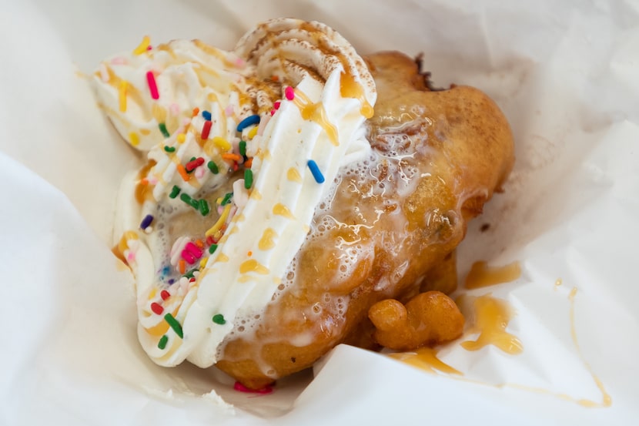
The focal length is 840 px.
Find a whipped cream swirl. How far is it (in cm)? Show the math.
Pixel: (208, 155)
Edges: (152, 358), (288, 19)
Apparent size = sqrt((288 - 152)**2 + (358 - 19)**2) = 365 px
Actual size ~ 10.2 cm
Distance = focal length * actual size / apparent size = 840 * 10.2 / 365 = 23.5 cm
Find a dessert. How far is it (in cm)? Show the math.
Pixel: (294, 195)
Edges: (118, 204), (503, 179)
Apparent size = sqrt((503 - 118)**2 + (204 - 179)**2) = 386 px
Actual size ~ 10.6 cm
Distance = focal length * actual size / apparent size = 840 * 10.6 / 386 = 23.1 cm
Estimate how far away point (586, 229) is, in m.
0.219
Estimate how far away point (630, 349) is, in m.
0.199
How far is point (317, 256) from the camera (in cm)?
21.8
